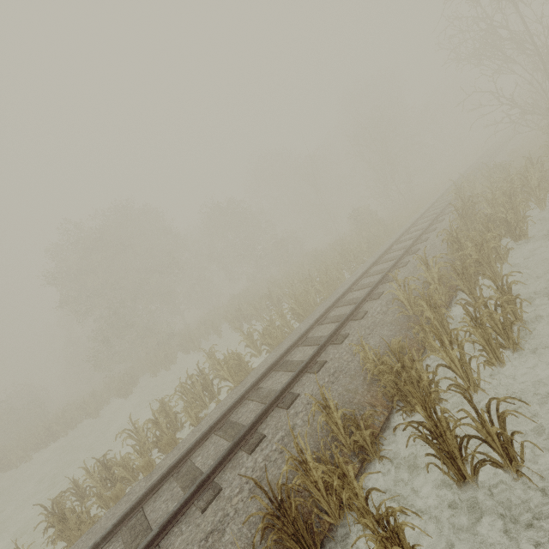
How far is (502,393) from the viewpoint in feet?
16.3

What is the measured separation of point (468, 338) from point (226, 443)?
561cm

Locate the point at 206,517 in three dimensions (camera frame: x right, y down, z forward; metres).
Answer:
(-1.19, 4.24, 4.79)

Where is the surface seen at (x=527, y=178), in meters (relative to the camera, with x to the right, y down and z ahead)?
(9.25, -3.50, 10.05)

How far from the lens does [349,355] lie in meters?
7.23

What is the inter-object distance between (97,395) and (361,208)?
90.3ft

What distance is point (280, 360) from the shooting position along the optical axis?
29.1 feet

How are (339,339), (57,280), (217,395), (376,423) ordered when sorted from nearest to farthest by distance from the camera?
(376,423)
(339,339)
(217,395)
(57,280)

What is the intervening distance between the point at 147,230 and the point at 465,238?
29.6m

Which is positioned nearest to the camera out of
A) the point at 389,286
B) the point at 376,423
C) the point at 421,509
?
the point at 421,509

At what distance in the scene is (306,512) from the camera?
429 cm

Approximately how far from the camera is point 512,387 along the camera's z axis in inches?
195

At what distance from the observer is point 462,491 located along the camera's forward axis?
4008mm

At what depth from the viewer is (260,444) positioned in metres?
5.76

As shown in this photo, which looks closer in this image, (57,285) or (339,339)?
(339,339)

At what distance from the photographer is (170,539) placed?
480 centimetres

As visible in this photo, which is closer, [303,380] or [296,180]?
[303,380]

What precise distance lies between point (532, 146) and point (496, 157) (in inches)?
105

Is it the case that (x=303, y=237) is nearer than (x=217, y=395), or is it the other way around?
(x=217, y=395)

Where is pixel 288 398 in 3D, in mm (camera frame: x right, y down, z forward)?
(344, 3013, 6672)

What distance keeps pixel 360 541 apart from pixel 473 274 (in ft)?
23.3

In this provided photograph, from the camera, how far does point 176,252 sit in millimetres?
32000
